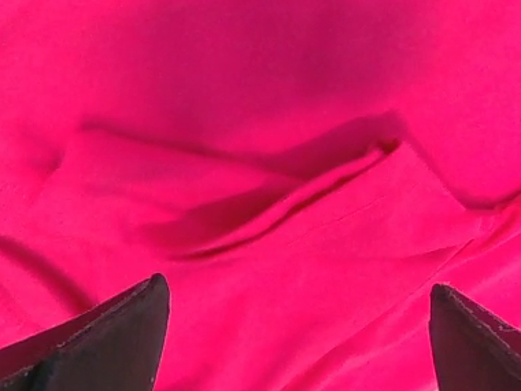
[request] Is the cloth at (335, 62) still farther away than 4 inches along the line the tool tip is pointing?
[reply] No.
[request] In this wrist-cam shot, is the cloth at (335, 62) on the left or the right side of the fingers?
[reply] Right.
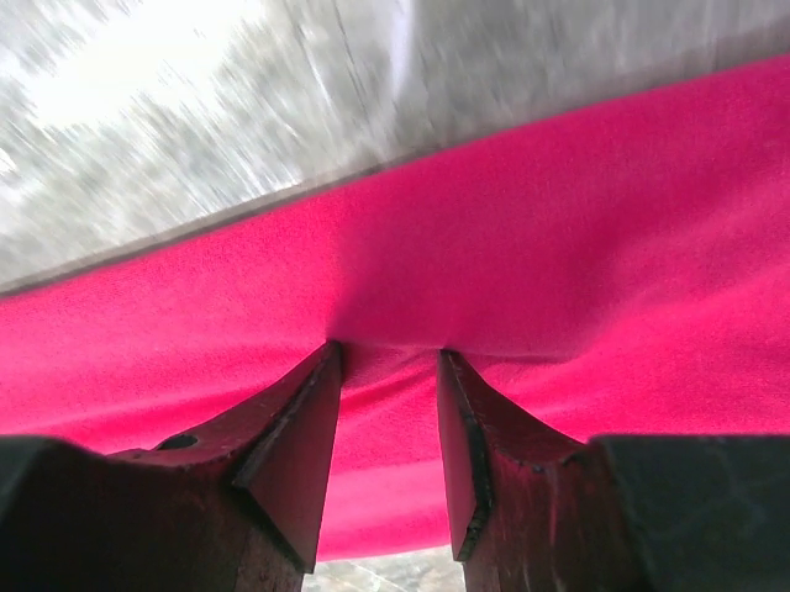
[request] In this wrist-cam shot, is the cloth at (494, 247) on the left or the right side of the fingers?
[reply] Right.
